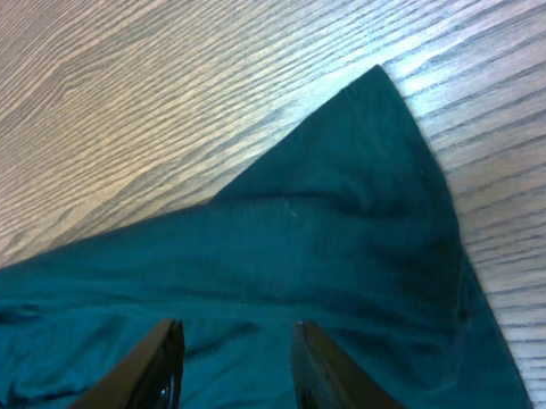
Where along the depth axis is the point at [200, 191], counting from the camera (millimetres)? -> 238 millimetres
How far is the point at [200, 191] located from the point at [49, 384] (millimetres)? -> 247 millimetres
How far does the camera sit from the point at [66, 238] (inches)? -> 11.4 inches
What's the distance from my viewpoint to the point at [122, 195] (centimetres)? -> 26.2 centimetres
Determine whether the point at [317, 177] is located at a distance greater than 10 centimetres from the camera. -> Yes
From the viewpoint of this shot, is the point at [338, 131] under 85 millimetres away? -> No
